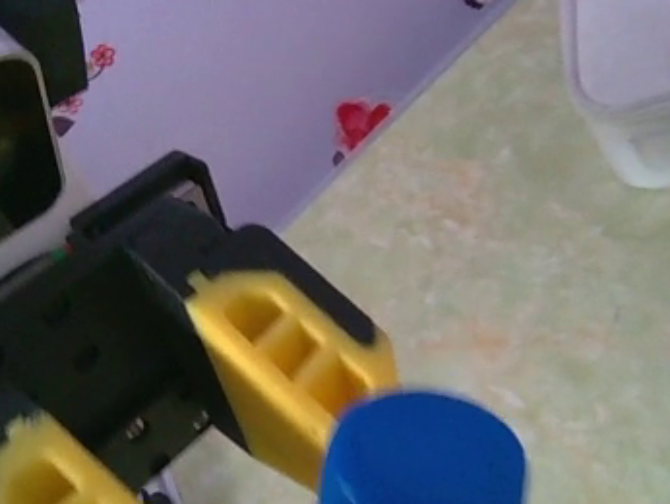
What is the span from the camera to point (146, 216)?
0.550 ft

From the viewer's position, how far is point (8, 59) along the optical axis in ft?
0.369

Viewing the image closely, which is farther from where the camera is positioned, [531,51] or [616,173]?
[531,51]

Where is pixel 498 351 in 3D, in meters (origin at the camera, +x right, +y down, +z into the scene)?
(0.113, 0.069, 0.515)

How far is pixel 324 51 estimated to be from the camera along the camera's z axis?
0.725 metres

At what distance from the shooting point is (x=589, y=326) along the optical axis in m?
0.482

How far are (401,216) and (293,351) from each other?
0.492 m

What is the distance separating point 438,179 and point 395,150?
0.068 metres

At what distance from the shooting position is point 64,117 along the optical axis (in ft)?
2.189

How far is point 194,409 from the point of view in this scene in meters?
0.195

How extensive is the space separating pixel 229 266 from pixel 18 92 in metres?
0.056

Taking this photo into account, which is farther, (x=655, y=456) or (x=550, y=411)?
(x=550, y=411)

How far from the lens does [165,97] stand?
692mm

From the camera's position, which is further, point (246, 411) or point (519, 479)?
point (246, 411)

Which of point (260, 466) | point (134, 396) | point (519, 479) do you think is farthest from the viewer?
point (260, 466)

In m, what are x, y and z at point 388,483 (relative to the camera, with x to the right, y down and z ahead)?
(0.007, 0.032, 0.101)

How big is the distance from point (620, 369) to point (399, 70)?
0.417m

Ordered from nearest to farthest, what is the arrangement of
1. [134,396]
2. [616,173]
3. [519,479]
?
[519,479] < [134,396] < [616,173]

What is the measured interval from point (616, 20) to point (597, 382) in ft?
0.749

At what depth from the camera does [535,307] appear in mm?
514

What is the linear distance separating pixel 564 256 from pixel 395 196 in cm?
17.7

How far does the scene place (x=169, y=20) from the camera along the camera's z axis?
65.6cm

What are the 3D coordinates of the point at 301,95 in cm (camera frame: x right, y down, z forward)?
(-3.2, -15.1, 74.3)
